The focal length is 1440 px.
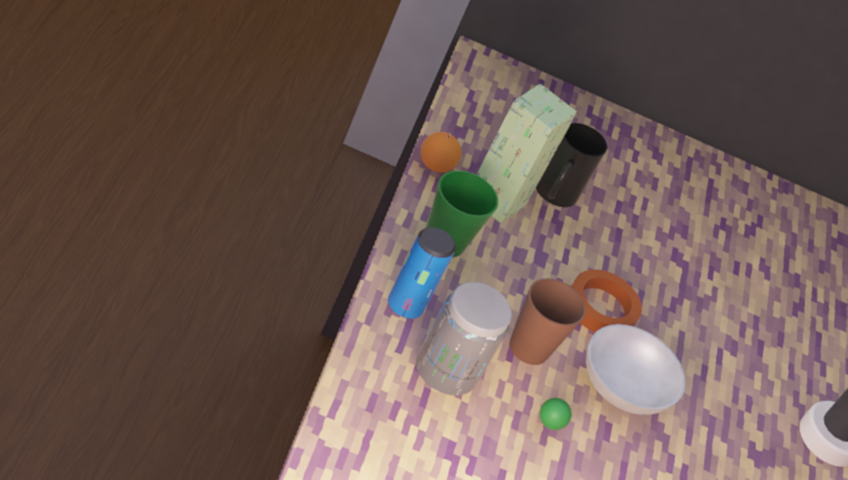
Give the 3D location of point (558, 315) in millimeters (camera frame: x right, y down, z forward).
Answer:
(185, 104, 1982)

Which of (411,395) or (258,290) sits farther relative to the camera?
(258,290)

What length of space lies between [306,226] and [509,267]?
3.889 ft

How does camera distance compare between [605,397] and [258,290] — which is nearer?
[605,397]

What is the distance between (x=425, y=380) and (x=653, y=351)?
0.356 metres

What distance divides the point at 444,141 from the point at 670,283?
40.7cm

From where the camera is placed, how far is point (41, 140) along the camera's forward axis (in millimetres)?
3123

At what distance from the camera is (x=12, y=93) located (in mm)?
3191

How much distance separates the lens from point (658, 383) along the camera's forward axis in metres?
2.016

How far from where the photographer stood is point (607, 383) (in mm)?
1995

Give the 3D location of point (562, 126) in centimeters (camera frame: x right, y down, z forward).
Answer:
(19.8, -16.2, 206.3)

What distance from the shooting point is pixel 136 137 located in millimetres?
3227

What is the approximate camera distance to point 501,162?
210.3 cm

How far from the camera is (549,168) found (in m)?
2.202

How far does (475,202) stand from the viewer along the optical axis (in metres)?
2.071

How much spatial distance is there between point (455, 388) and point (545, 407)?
0.122 meters

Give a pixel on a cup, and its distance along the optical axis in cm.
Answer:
(546,320), 189.9 cm

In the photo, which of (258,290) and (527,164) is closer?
(527,164)
